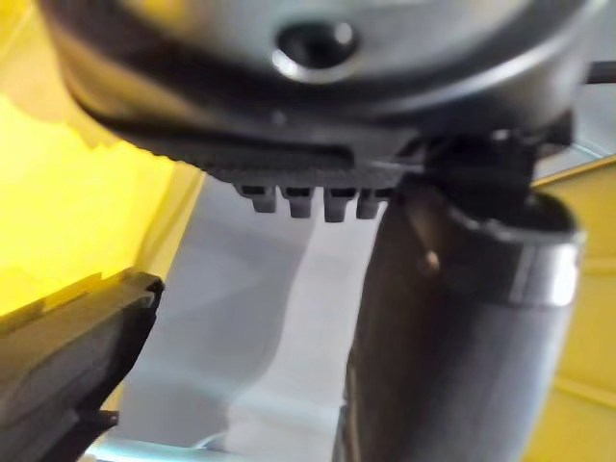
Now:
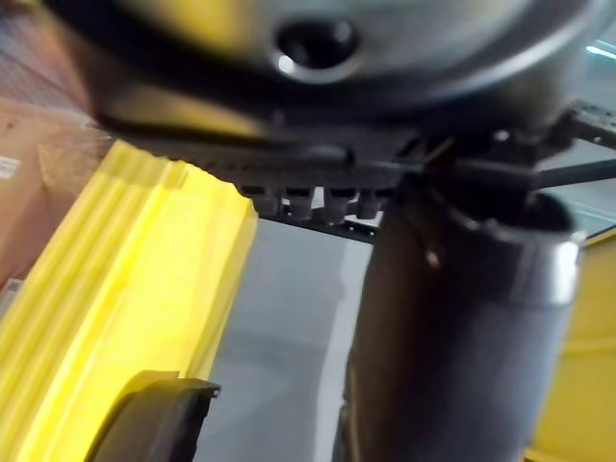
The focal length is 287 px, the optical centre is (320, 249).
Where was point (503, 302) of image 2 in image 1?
on the gripper
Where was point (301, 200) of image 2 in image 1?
on the gripper
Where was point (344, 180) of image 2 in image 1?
on the gripper
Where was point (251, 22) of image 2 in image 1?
moved
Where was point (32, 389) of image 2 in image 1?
out of view
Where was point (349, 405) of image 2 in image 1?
on the gripper
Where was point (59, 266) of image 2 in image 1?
out of view
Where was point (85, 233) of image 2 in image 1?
out of view
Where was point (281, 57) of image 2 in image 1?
moved
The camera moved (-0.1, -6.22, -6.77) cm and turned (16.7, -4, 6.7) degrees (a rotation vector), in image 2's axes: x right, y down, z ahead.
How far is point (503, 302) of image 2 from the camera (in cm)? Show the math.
Match in image 1: it moves with the camera, so can't triangulate
Estimated depth ≈ 4.5 cm
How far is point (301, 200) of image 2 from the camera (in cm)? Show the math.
Match in image 1: it moves with the camera, so can't triangulate
Estimated depth ≈ 9.8 cm
